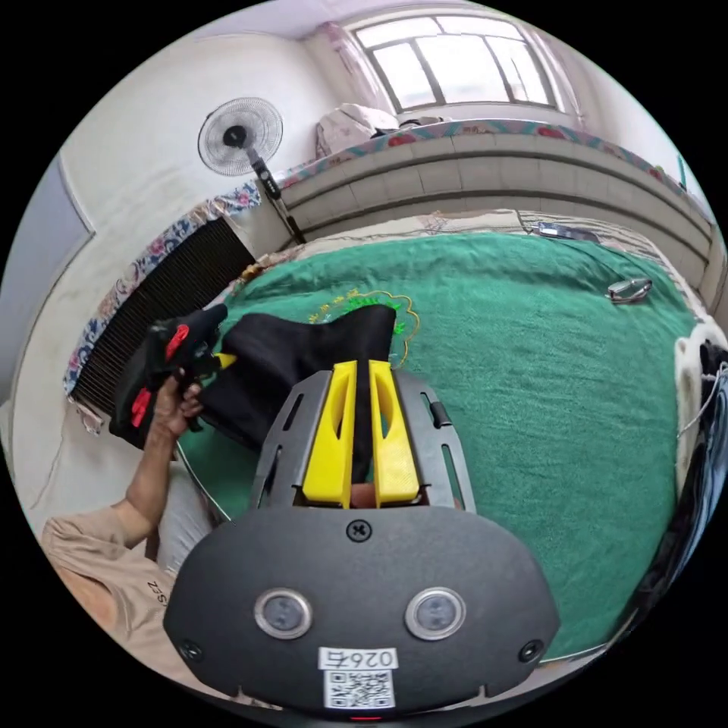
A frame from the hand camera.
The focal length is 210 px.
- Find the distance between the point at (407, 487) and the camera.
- about 0.060 m
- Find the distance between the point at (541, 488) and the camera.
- about 0.161 m
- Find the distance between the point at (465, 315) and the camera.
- about 0.326 m
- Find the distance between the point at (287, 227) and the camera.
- about 1.477 m
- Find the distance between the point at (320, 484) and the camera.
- about 0.061 m
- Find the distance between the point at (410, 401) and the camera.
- about 0.089 m
